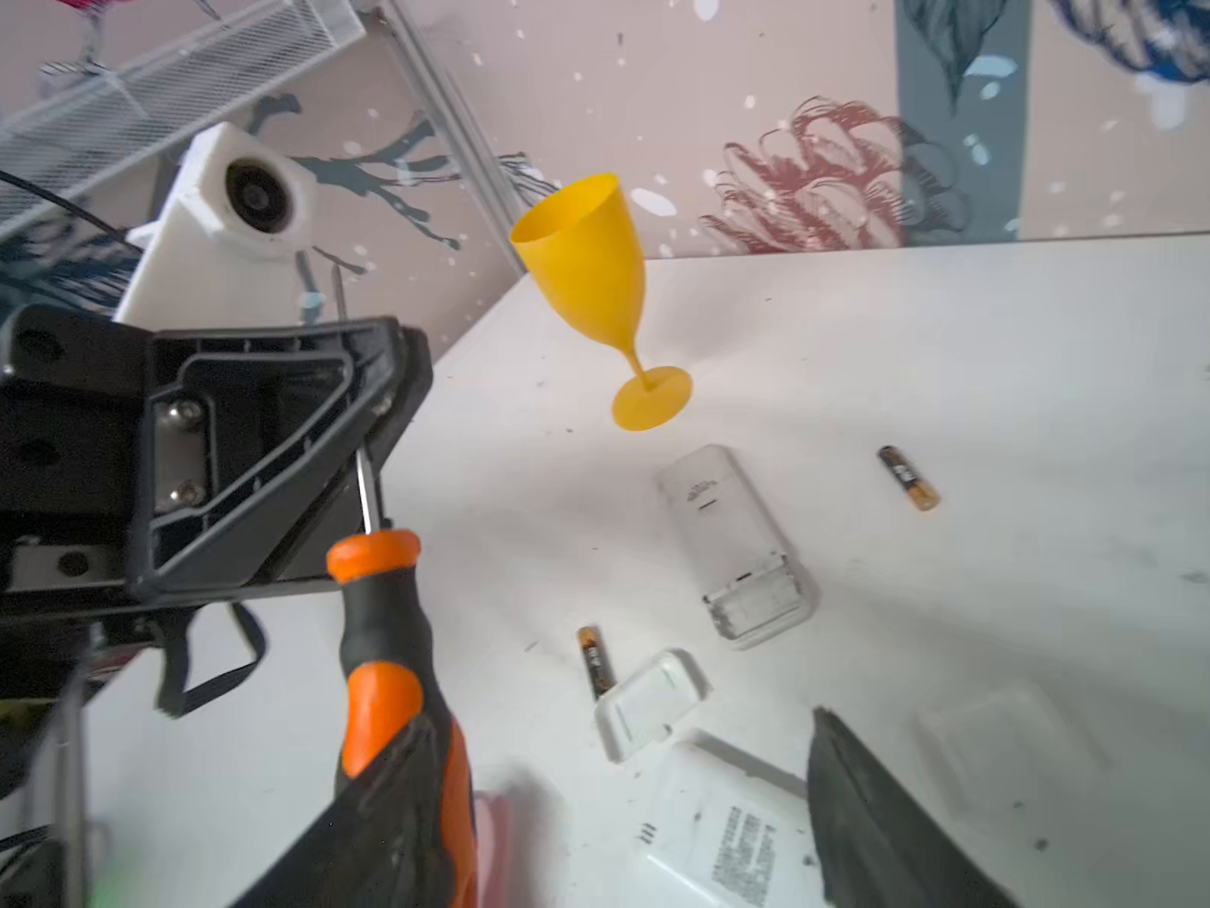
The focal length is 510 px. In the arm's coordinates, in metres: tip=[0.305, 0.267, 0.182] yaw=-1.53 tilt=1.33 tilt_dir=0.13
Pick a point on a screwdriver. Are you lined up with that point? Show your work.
Screwdriver: pixel (379, 629)
Spot straight below the gripper: (774, 905)
Error right in the picture ≈ -0.048 m
Error up in the picture ≈ 0.021 m
Picture right, in the arm's axes = (cos(yaw), sin(yaw)) = (cos(-1.53), sin(-1.53)) = (0.041, -0.999)
Picture up, in the arm's axes = (-sin(yaw), cos(yaw)) = (0.999, 0.041)
Move = error right × picture right + error up × picture up = -0.048 × (0.041, -0.999) + 0.021 × (0.999, 0.041) = (0.019, 0.049) m
New position = tip + move = (0.305, 0.267) + (0.019, 0.049) = (0.324, 0.316) m
Length of the move = √(0.019² + 0.049²) = 0.053 m
Lined up (within 0.02 m)? 0.053 ≥ 0.02, so no
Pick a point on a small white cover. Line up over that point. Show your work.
Small white cover: pixel (651, 701)
Spot straight below the gripper: (774, 905)
Error right in the picture ≈ -0.048 m
Error up in the picture ≈ 0.083 m
Picture right, in the arm's axes = (cos(yaw), sin(yaw)) = (cos(-1.53), sin(-1.53)) = (0.041, -0.999)
Picture up, in the arm's axes = (-sin(yaw), cos(yaw)) = (0.999, 0.041)
Move = error right × picture right + error up × picture up = -0.048 × (0.041, -0.999) + 0.083 × (0.999, 0.041) = (0.081, 0.051) m
New position = tip + move = (0.305, 0.267) + (0.081, 0.051) = (0.386, 0.318) m
Length of the move = √(0.081² + 0.051²) = 0.096 m
Lined up before moving (within 0.02 m)? 0.096 ≥ 0.02, so no
